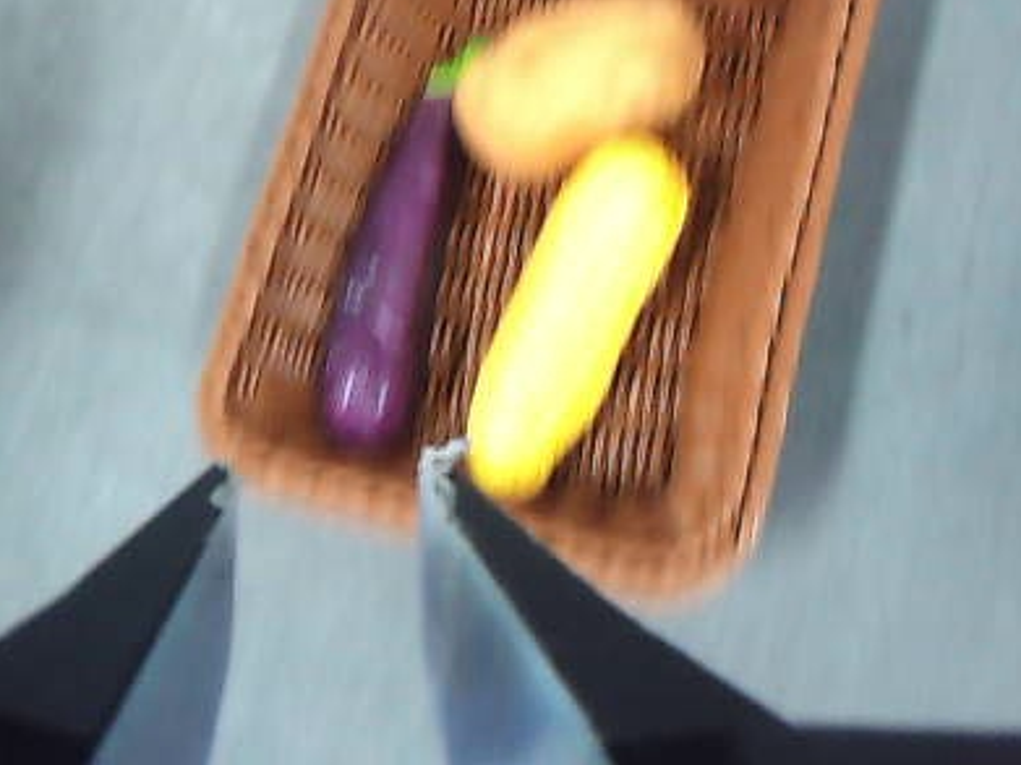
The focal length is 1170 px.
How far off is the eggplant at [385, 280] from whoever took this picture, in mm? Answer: roughly 425 mm
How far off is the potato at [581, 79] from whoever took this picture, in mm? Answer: roughly 414 mm
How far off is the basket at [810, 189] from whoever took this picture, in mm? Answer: roughly 387 mm
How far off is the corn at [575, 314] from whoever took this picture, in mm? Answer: roughly 404 mm
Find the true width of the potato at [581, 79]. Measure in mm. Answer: roughly 56 mm
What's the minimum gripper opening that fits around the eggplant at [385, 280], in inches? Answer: roughly 1.4 in
